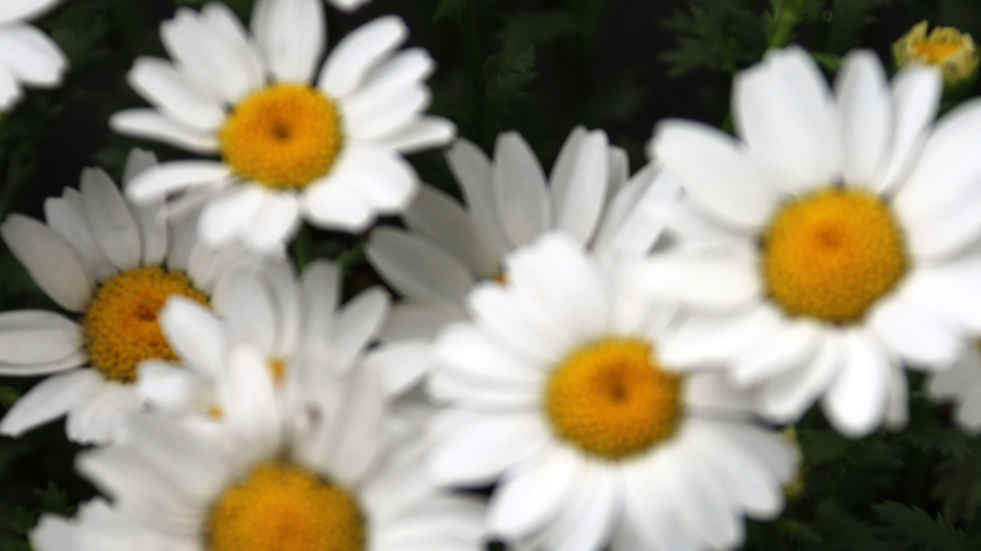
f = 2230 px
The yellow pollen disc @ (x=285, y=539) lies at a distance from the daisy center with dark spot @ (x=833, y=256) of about 5.8 cm.
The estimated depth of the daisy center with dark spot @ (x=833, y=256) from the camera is 20.7 cm.
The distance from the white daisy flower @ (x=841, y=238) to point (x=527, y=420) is 3.4 cm.
